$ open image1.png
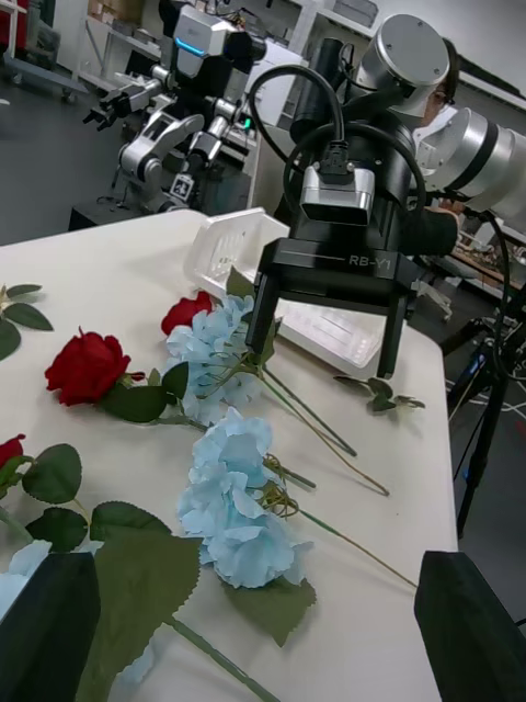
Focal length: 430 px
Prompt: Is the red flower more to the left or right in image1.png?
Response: left

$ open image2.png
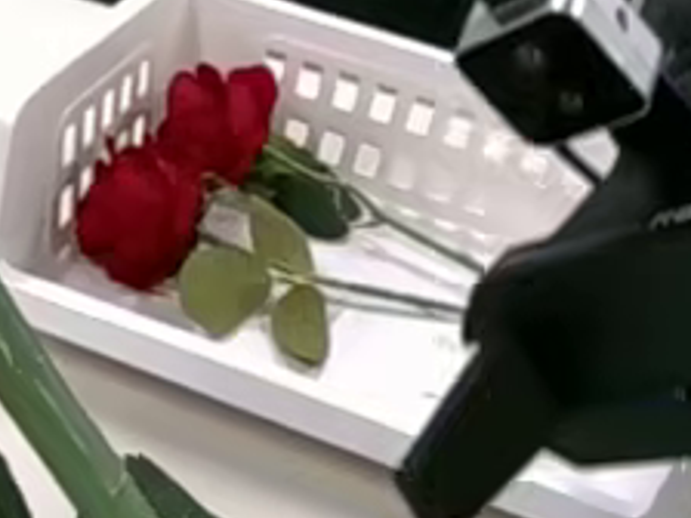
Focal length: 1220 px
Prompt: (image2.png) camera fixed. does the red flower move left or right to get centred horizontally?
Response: right

